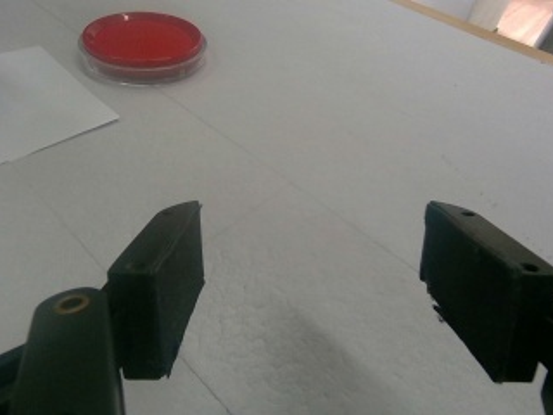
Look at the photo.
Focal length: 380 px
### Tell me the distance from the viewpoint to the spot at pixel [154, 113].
From where the picture was taken, the spot at pixel [154, 113] is about 214mm away.

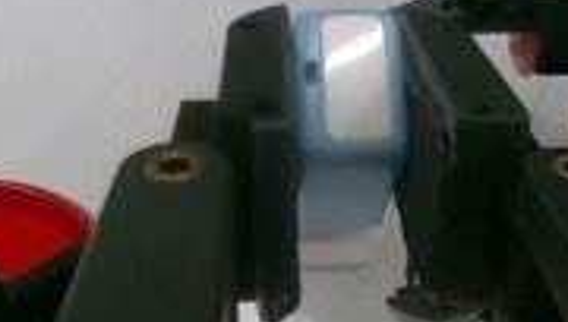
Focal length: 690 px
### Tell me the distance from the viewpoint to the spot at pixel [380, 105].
From where the picture was taken, the spot at pixel [380, 105] is about 100mm away.

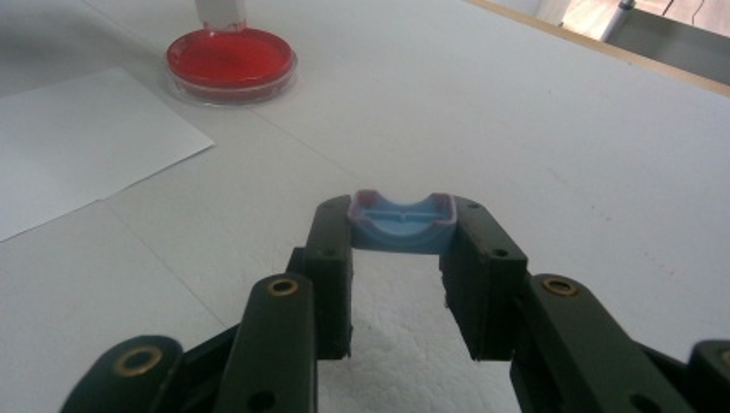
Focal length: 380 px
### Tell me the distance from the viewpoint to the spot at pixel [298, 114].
From where the picture was taken, the spot at pixel [298, 114] is about 221mm away.

